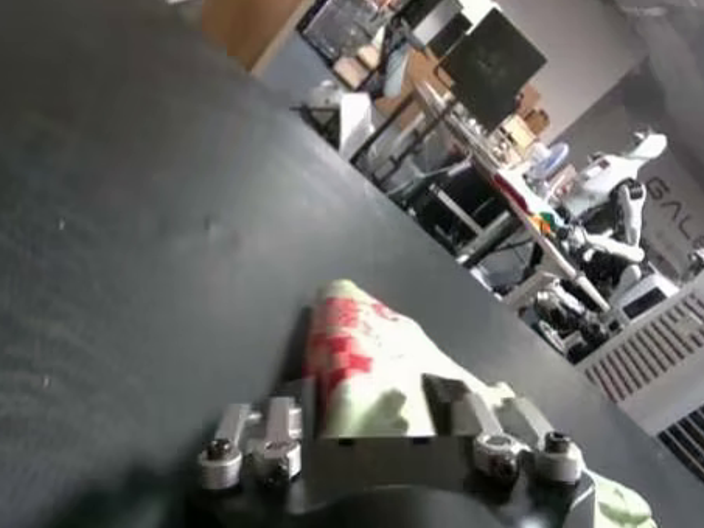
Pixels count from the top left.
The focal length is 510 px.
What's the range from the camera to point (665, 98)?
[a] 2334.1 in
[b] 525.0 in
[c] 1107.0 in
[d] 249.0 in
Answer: d
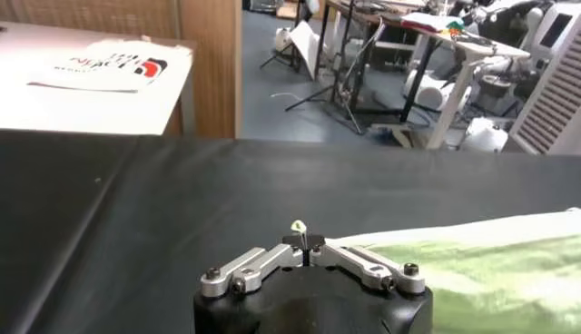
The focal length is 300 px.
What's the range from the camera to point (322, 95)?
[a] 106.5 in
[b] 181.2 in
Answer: a
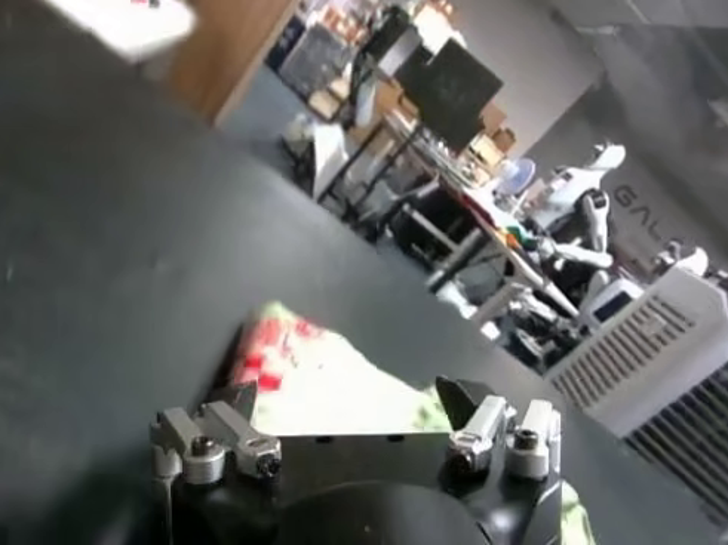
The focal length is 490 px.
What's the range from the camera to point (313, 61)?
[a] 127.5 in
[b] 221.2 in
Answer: b
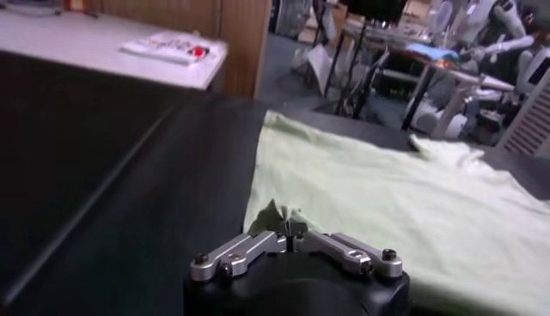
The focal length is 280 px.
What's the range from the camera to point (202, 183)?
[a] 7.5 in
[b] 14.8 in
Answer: b
